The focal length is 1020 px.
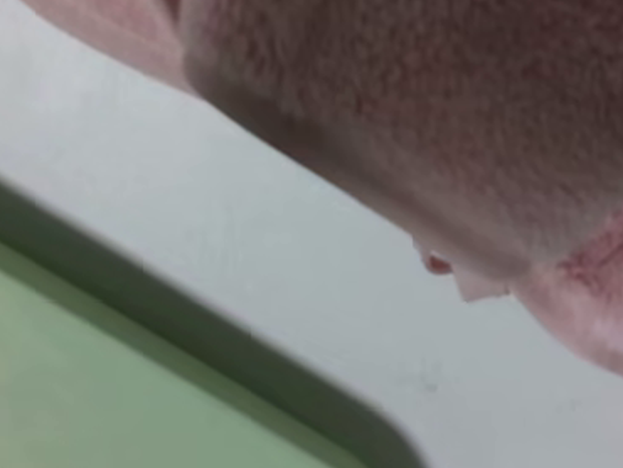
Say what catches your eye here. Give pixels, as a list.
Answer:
- towel (494,15)

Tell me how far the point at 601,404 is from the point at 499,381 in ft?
0.071

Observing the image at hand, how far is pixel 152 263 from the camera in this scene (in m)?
0.214

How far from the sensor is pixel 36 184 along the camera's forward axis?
210 millimetres

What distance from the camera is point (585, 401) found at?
0.701ft

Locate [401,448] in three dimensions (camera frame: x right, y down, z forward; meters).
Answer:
(0.020, 0.047, 0.227)

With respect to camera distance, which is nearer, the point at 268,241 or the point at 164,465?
the point at 268,241

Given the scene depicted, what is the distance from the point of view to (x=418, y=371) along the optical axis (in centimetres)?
21.7

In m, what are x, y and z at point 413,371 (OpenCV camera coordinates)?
(0.021, 0.029, 0.217)

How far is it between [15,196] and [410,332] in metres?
0.085

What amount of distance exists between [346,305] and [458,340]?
0.024m

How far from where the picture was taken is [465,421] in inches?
8.70

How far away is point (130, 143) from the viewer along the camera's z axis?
7.96 inches

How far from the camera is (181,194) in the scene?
20.6 centimetres

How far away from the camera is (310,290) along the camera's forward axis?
21.1cm

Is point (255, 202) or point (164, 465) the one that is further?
point (164, 465)
